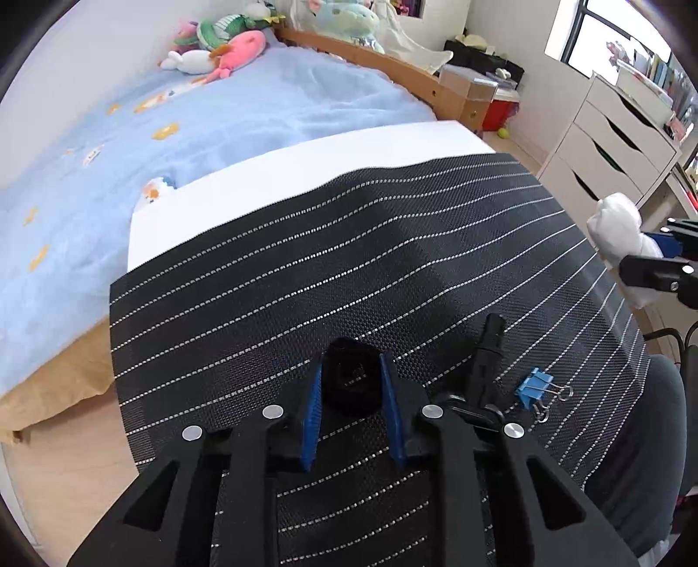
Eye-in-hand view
Operator: How far from the camera would you say point x=235, y=195 is in centimeters? Round it. Return JSON.
Robot: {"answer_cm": 19}
Operator: Please tell me the depth of point x=402, y=396 as seen from the camera. Give it in centimeters. Round it. Return JSON.
Robot: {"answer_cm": 9}
Operator: Are the camera and point x=447, y=81 separated by more than 20 cm? Return JSON.
Robot: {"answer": true}
Operator: What's the distance to the blue binder clip at pixel x=535, y=386 from the camera position in centimeters? Round it. Return JSON.
Robot: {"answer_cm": 13}
Operator: For this image, determine the depth of point x=483, y=456. Give it in centimeters. Round it. Return JSON.
Robot: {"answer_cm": 6}
Operator: Is point x=403, y=479 more in the foreground than the black striped mat at pixel x=306, y=271? Return JSON.
Robot: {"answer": true}
Operator: Please estimate how far the black striped mat at pixel x=306, y=271 lies from point x=377, y=178. Give it in centimeters. Round it. Return JSON.
Robot: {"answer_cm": 10}
Operator: How far is it from the blue binder clip at pixel x=535, y=386 over to point x=402, y=396 in centimeters? Round it. Return JSON.
Robot: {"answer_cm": 10}
